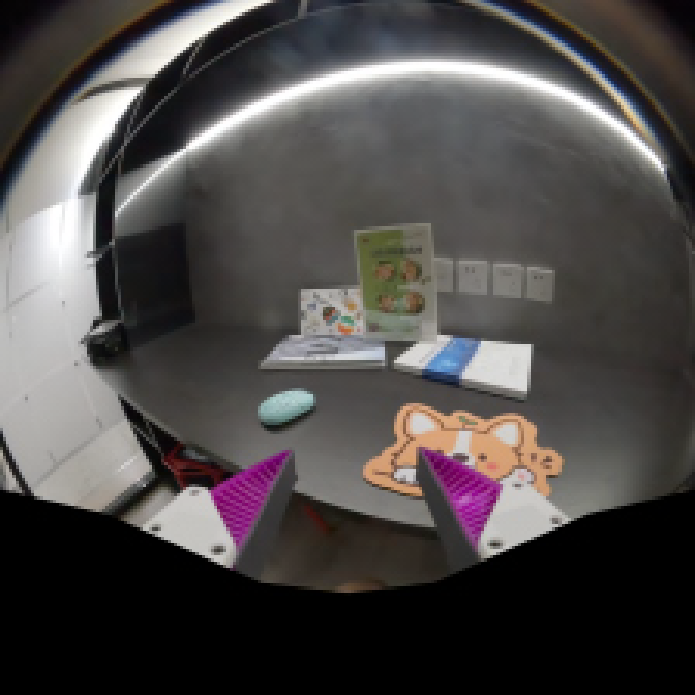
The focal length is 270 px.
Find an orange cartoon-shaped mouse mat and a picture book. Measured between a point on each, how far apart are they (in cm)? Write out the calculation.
Orange cartoon-shaped mouse mat: pixel (466, 454), depth ≈ 32.5 cm
Picture book: pixel (395, 277), depth ≈ 69.5 cm
Difference across the image ≈ 33.2 cm
Depth difference = 69.5 − 32.5 = 37.0 cm
Straight-line distance = √(difference across the image² + depth difference²) = √(33.2² + 37.0²) = 49.7 cm
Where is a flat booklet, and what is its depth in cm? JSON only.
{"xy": [327, 314], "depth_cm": 84.5}
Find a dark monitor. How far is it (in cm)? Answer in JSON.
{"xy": [141, 296], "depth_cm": 88.2}
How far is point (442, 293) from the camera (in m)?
0.732
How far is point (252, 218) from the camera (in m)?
0.895
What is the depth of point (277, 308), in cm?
97.9
